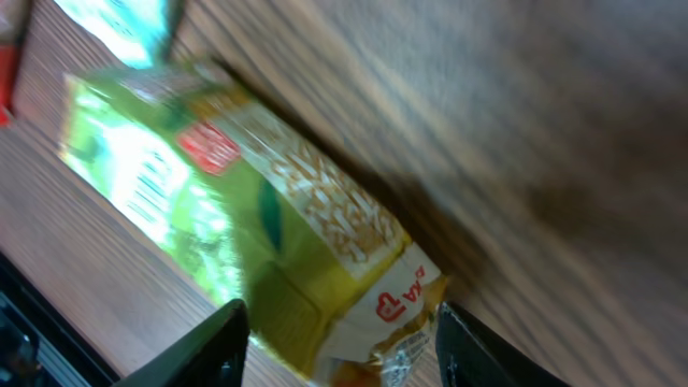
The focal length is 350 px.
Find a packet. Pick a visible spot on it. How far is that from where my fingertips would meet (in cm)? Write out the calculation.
Where the fingertips would meet: pixel (339, 319), depth ≈ 9.5 cm
Packet: pixel (285, 241), depth ≈ 10.3 cm
Ahead = object depth − fingertip depth = 10.3 − 9.5 = 0.8 cm
Right of the fingertips ≈ -1.6 cm
Down from the fingertips ≈ -2.0 cm
Straight-line distance = √(ahead² + right² + down²) = √(0.8² + (-1.6)² + (-2.0)²) = 2.7 cm
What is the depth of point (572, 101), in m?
0.094
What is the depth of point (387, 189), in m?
0.129
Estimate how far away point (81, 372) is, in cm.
31.6
